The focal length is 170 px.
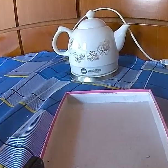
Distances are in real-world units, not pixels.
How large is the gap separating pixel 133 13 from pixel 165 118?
1.313 ft

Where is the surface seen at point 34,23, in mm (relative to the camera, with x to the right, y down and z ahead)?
(-250, -299, 771)

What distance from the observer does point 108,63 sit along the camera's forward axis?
470mm

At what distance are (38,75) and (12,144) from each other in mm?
290

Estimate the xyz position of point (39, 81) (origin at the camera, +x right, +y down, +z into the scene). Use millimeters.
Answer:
(-138, -12, 514)

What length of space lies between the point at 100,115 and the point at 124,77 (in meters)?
0.197

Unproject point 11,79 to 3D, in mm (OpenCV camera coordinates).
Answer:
(-273, -23, 589)

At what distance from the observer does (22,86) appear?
1.600ft

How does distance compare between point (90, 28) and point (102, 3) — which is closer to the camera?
point (90, 28)

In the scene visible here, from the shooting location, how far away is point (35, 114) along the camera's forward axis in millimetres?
345

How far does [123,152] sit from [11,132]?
22.8 cm

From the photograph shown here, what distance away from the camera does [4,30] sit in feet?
2.930

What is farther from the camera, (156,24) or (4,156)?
(156,24)

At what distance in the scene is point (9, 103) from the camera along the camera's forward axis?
1.381 ft

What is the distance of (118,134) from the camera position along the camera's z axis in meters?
0.277

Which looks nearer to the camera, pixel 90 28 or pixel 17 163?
pixel 17 163

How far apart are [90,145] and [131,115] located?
10.9cm

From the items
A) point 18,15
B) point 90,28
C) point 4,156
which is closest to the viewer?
point 4,156

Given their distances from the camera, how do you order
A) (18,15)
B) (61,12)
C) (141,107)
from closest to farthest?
1. (141,107)
2. (61,12)
3. (18,15)

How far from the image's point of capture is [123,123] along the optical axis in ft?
0.982

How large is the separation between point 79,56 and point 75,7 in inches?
11.71

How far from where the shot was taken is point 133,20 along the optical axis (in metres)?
0.555

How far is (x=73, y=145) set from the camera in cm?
26.7
